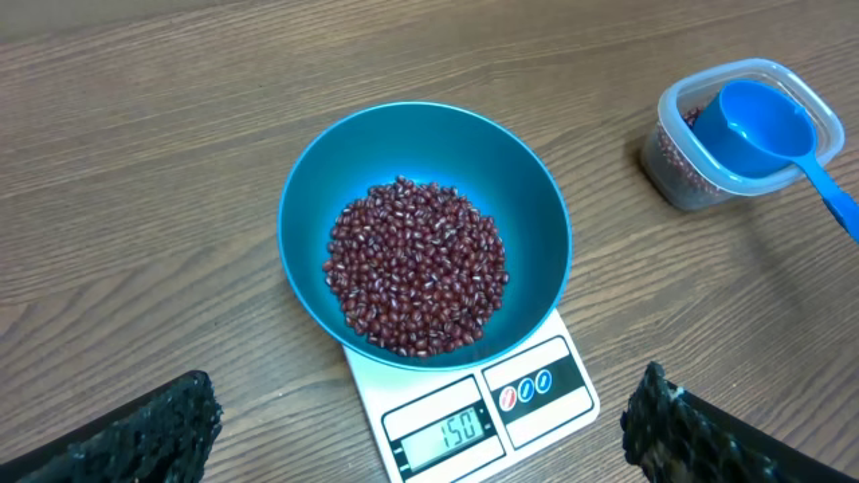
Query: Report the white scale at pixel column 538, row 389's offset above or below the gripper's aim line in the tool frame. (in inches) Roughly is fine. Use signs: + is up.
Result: -6
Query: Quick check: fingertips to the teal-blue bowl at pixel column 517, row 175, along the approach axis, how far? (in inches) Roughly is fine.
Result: 8
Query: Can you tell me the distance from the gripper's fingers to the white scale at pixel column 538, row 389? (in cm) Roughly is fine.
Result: 23
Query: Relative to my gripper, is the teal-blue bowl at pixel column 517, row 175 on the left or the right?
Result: right
